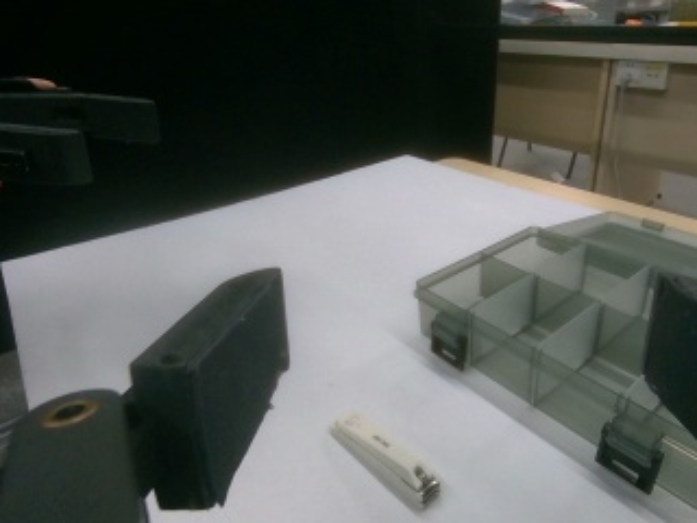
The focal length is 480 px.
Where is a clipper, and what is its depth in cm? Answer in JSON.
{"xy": [386, 460], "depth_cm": 22.2}
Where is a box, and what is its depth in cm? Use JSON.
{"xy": [571, 327], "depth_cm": 26.3}
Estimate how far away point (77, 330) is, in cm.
34.5
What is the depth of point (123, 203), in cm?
80.9
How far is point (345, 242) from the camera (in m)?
0.461
